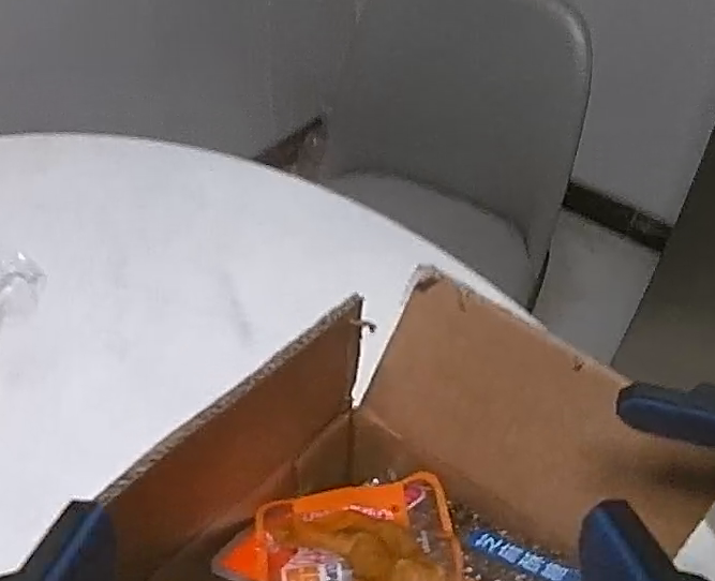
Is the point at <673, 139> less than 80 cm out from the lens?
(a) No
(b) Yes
a

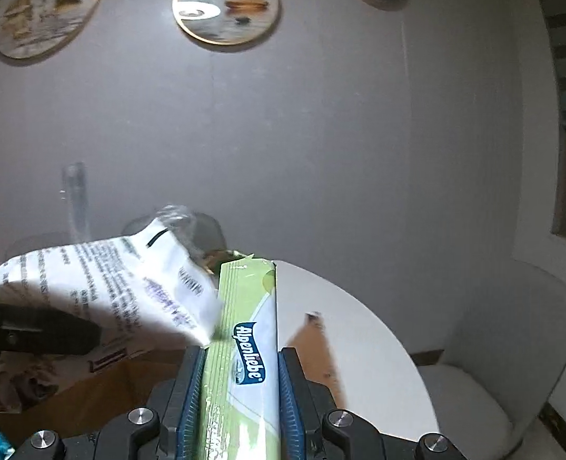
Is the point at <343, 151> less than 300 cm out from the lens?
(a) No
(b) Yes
b

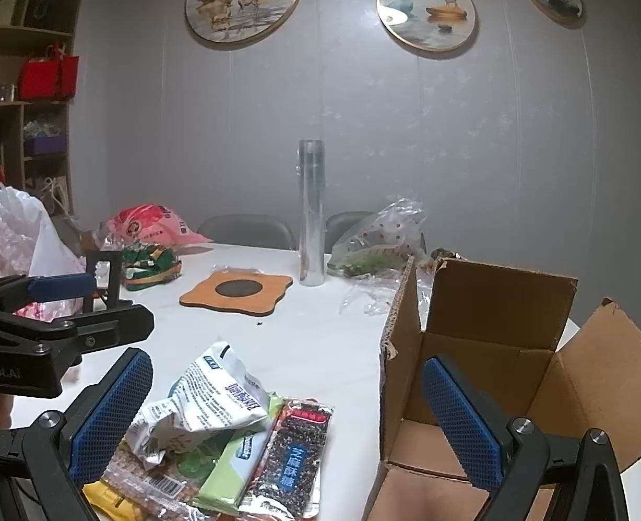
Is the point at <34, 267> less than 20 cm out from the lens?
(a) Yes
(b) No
b

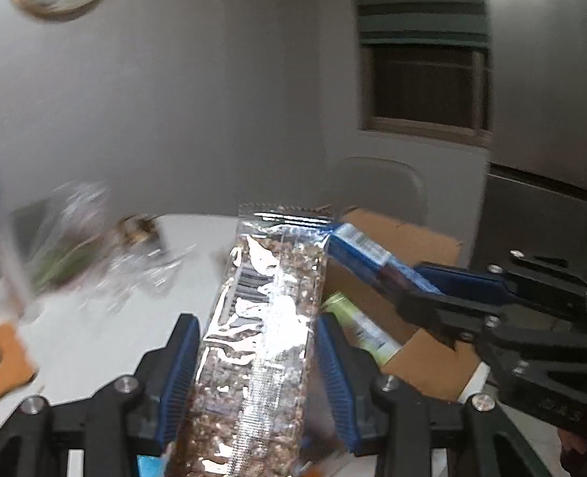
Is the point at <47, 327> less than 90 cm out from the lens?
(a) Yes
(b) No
a

